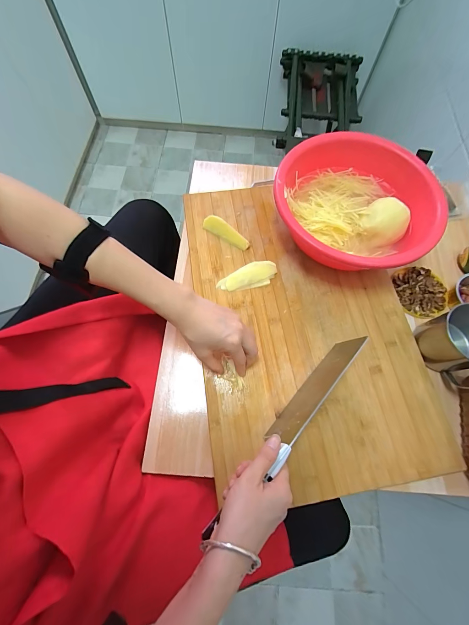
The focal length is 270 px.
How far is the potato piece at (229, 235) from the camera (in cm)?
47.9
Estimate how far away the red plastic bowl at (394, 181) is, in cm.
46.8
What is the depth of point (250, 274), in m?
0.454
